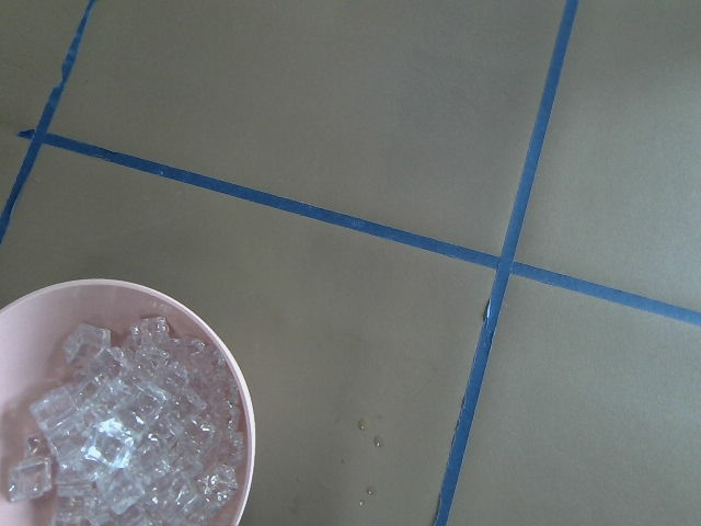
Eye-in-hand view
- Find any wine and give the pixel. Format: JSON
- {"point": null}
- depth of the ice located at 121,427
Answer in millimetres. Format: JSON
- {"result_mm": 338}
